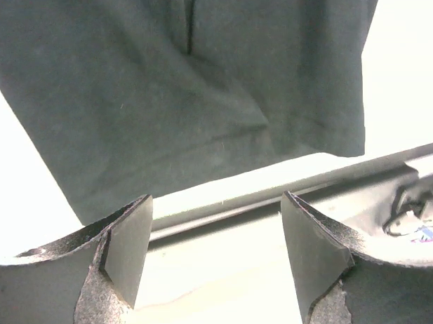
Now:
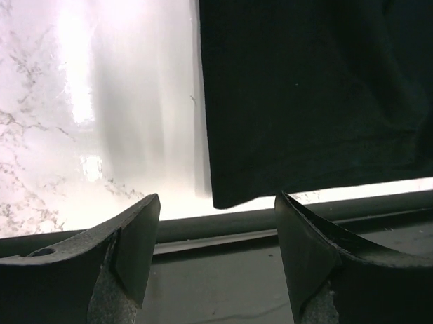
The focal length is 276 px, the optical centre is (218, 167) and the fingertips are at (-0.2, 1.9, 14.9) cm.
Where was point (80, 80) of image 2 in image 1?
out of view
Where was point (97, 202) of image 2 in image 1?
out of view
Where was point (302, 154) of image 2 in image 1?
[157, 164]
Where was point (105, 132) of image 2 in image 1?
out of view
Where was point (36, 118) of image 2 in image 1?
out of view
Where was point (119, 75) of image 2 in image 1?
out of view
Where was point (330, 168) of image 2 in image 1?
[193, 170]
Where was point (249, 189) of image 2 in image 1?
[108, 206]
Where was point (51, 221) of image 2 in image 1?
out of view
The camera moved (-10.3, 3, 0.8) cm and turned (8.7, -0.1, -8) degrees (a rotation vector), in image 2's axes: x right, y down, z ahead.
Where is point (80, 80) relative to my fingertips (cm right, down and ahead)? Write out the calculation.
Same point in image 1: out of view, so can't triangulate
Estimated depth: about 13.7 cm
Right of the camera = (x - centre x) * depth / focal length = (80 - 218) * 13.7 / 276 = -6.8 cm
Down from the camera = (y - centre y) * depth / focal length = (80 - 167) * 13.7 / 276 = -4.3 cm
Offset = (right, down, depth) - fingertips = (-6.8, -4.3, 13.7) - (-0.2, 1.9, 14.9) = (-6.6, -6.2, -1.2) cm
Between the fingers? no
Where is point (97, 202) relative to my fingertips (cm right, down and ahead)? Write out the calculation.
Same point in image 1: out of view, so can't triangulate
Estimated depth: about 16.7 cm
Right of the camera = (x - centre x) * depth / focal length = (97 - 218) * 16.7 / 276 = -7.3 cm
Down from the camera = (y - centre y) * depth / focal length = (202 - 167) * 16.7 / 276 = 2.1 cm
Offset = (right, down, depth) - fingertips = (-7.3, 2.1, 16.7) - (-0.2, 1.9, 14.9) = (-7.1, 0.2, 1.8) cm
Between the fingers? no
